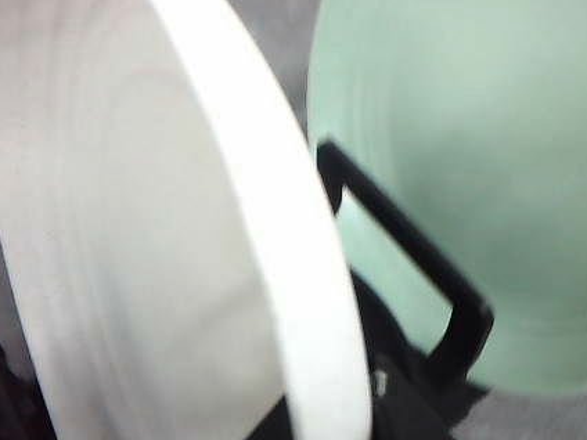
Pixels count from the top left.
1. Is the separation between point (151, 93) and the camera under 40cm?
Yes.
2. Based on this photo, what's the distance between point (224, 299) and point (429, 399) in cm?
That's roughly 12.2cm.
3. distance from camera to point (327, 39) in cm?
Estimated at 30.1cm.
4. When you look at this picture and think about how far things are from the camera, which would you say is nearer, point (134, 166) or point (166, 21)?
Point (166, 21) is the nearer one.
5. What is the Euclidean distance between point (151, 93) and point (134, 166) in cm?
About 3.0cm apart.
